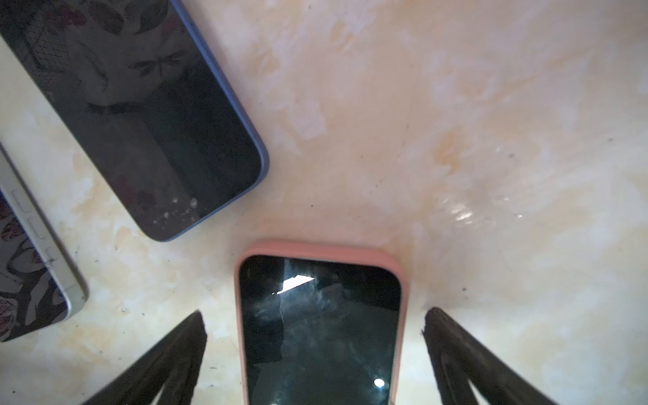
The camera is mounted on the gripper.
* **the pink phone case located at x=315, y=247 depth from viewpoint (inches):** 3.9
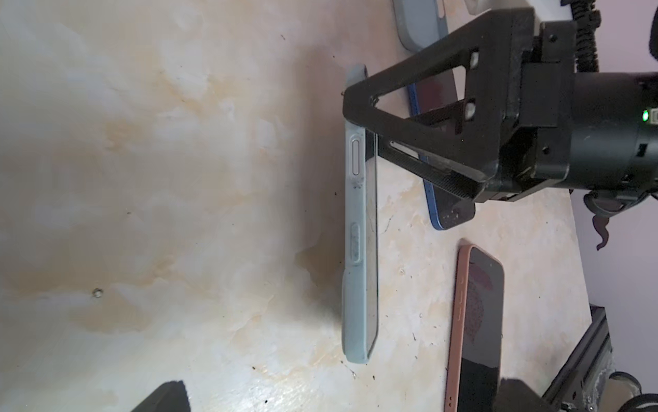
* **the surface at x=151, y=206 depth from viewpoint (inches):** 6.3
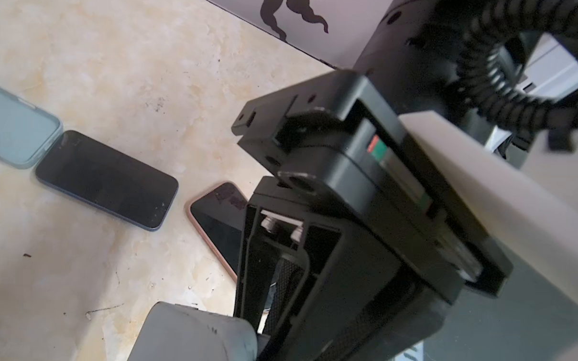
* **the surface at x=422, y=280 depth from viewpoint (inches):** 4.1
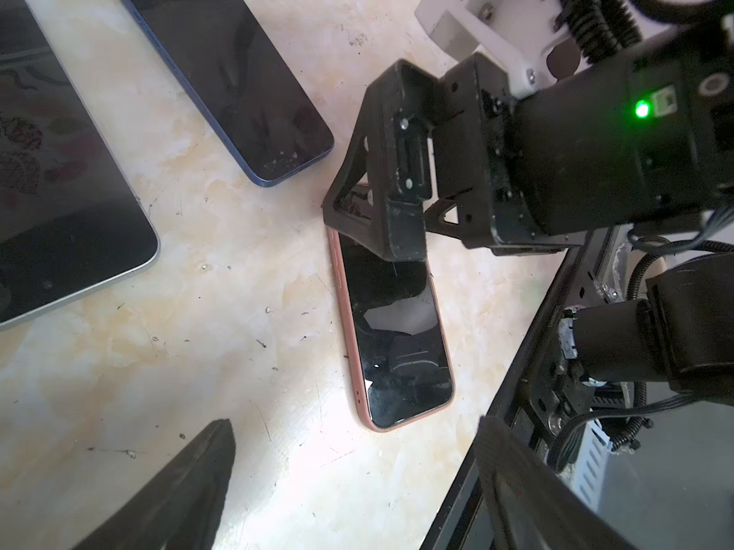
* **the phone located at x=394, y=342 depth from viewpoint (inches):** 8.0
